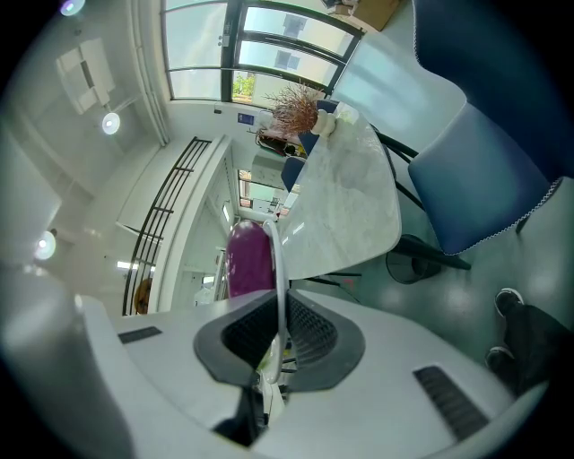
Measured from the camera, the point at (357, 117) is 31.6 cm away.
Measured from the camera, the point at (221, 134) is 343.5 cm away.
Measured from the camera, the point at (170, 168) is 298.0 cm away.
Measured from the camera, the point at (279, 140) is 307.9 cm away.
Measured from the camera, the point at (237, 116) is 290.2 cm away.
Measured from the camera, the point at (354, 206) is 29.8 cm away.
